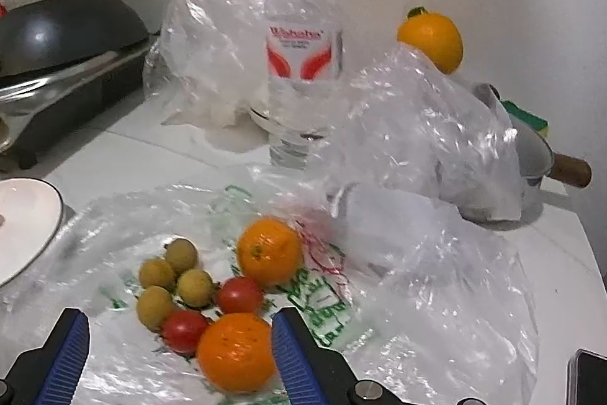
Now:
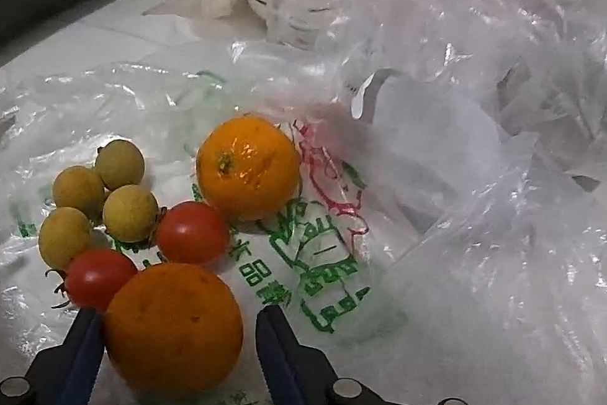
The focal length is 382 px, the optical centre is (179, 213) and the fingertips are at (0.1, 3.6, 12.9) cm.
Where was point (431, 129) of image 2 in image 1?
[383, 214]
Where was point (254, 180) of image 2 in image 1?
[276, 260]
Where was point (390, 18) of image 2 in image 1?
[355, 141]
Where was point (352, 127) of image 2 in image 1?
[333, 222]
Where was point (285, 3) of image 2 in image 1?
[283, 126]
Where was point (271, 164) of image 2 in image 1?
[285, 249]
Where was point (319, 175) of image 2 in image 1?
[314, 251]
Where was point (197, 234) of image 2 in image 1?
[244, 296]
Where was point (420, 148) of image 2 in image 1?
[377, 227]
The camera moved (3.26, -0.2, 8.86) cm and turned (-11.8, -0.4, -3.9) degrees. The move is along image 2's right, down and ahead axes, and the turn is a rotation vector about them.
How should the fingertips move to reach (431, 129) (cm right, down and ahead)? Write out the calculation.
In image 1: (383, 214)
Lens distortion: too large to triangulate
Depth ≈ 11.8 cm
Right of the camera ≈ 9.4 cm
Down from the camera ≈ -3.1 cm
Offset = (right, down, depth) - fingertips = (9.4, -3.1, 11.8) - (0.1, 3.6, 12.9) = (9.3, -6.7, -1.1) cm
Is that point where the fingertips would close? no
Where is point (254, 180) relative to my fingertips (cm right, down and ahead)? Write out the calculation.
In image 1: (276, 260)
Lens distortion: small
Without the rotation = (276, 260) rotated by (11.8, 0.4, 3.9) degrees = (278, 188)
Disparity in x = 278 - 254 = 24 px
Pixels from centre = 278 - 179 = 99 px
Depth = (focal length * move right - pixels from centre * move ahead) / disparity = (382 * 3.26 - 99 * 8.86) / 24 = (1245.32 - 877.14) / 24 = 368.18 / 24 = 15.3 cm
Right of the camera = (x - centre x) * depth / focal length = (254 - 179) * 15.3 / 382 = 3.0 cm
Down from the camera = (y - centre y) * depth / focal length = (180 - 213) * 15.3 / 382 = -1.3 cm
Offset = (right, down, depth) - fingertips = (3.0, -1.3, 15.3) - (0.1, 3.6, 12.9) = (2.9, -4.9, 2.4) cm
Is that point where the fingertips would close? no
